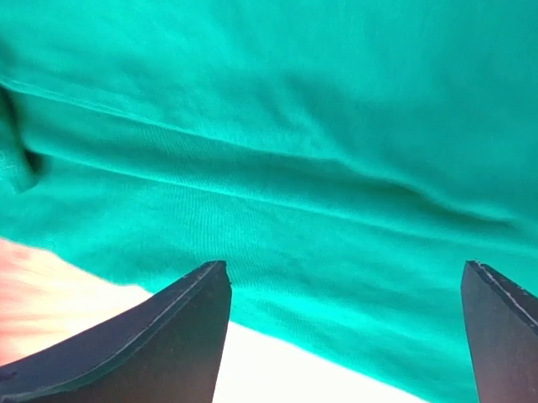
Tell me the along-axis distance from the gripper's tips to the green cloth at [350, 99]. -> About 3.2 inches, forward only.
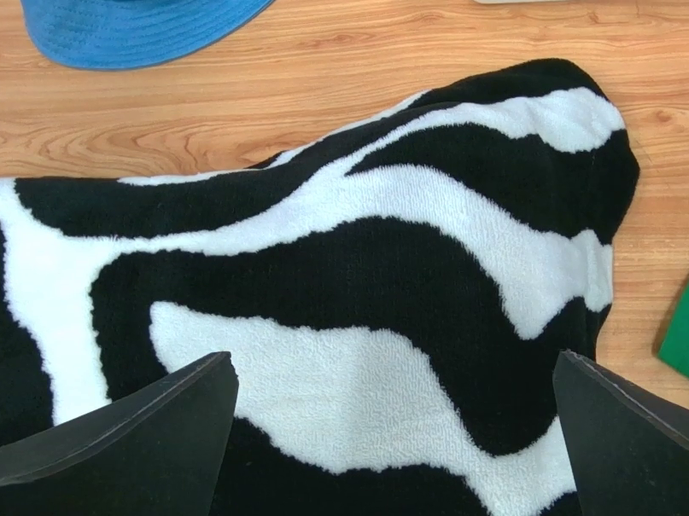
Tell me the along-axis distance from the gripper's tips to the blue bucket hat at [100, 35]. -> About 13.4 inches, forward only.
